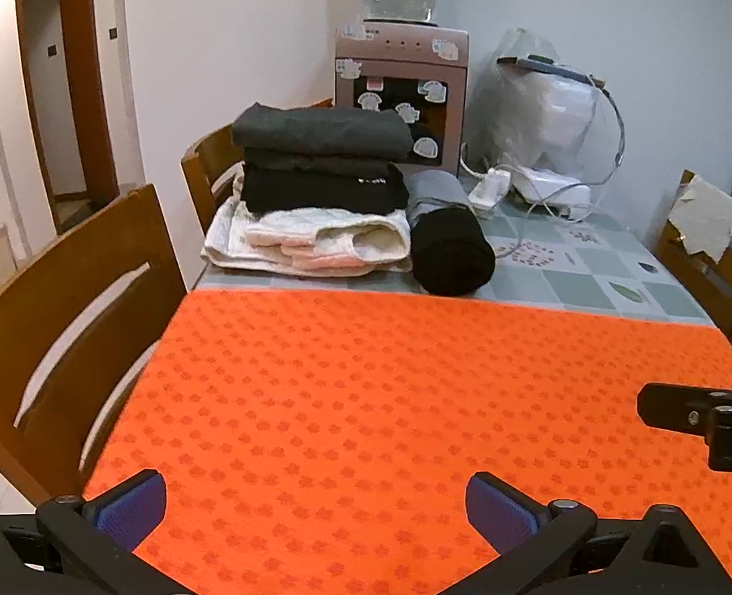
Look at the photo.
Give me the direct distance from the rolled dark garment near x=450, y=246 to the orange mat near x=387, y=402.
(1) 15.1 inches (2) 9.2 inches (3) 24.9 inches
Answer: (2) 9.2 inches
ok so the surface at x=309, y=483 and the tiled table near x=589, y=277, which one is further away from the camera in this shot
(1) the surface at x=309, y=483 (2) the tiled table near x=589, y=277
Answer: (2) the tiled table near x=589, y=277
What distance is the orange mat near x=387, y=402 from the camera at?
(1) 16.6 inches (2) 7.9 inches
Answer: (1) 16.6 inches
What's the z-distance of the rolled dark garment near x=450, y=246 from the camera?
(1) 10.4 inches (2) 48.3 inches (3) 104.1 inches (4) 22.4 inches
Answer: (4) 22.4 inches
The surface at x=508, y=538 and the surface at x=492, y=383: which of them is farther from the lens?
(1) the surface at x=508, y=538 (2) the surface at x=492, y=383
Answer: (2) the surface at x=492, y=383
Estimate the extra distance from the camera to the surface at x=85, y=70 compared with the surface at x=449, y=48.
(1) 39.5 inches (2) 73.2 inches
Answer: (2) 73.2 inches
